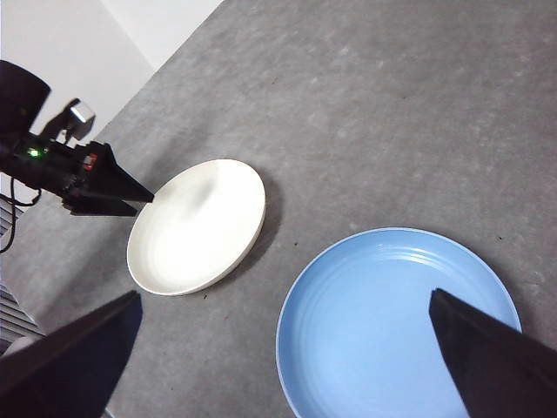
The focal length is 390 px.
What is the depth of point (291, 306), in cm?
37.9
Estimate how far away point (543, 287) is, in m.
0.323
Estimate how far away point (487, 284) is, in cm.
32.2
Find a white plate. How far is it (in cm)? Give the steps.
Position in the image: (202, 222)
Edge pixels: (139, 285), (254, 170)
Size in the image = √((254 - 139)² + (285 - 170)²) = 163 px
Physical size ≈ 19.8 cm
Distance from the camera = focal length × physical size / size in the image = 390 × 19.8 / 163 = 47.4 cm
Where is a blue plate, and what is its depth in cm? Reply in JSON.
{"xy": [359, 354], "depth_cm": 34.4}
